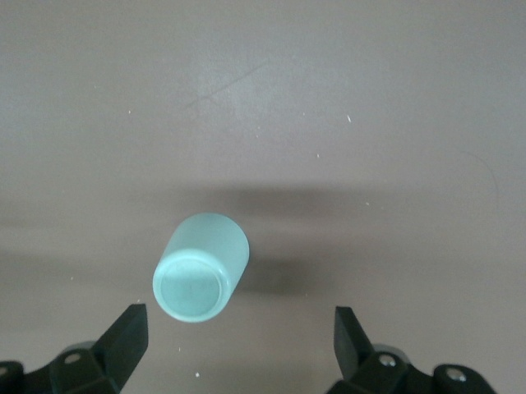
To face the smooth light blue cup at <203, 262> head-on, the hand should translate 3.1 cm to the left and 0.9 cm up.
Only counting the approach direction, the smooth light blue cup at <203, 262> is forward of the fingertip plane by 5.9 cm.
